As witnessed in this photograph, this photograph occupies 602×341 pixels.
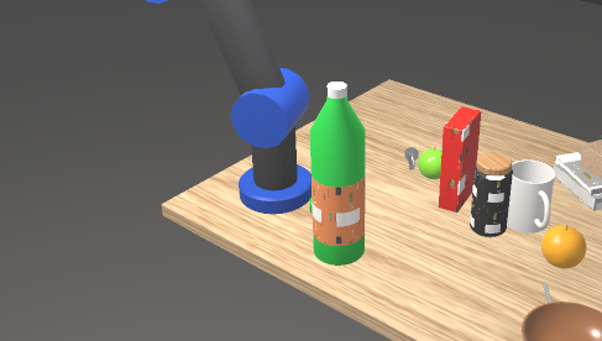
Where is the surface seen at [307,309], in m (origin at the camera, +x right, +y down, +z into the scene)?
(0.020, 0.403, 2.210)

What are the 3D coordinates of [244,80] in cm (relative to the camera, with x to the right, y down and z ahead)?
(-9.8, -15.6, 130.4)

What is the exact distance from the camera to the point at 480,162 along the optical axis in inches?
49.35

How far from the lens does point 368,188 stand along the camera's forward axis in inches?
57.60

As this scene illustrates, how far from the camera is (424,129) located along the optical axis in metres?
1.664

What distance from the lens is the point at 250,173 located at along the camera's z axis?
4.794ft

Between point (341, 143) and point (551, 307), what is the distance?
0.400 m

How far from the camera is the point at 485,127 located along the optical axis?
1659 mm

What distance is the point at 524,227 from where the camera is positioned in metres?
1.311

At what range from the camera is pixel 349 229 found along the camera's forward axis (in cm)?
122.9

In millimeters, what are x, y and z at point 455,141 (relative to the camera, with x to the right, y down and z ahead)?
(274, -51, 1307)

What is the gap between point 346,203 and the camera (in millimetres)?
1201

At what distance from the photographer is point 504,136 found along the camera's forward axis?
63.83 inches
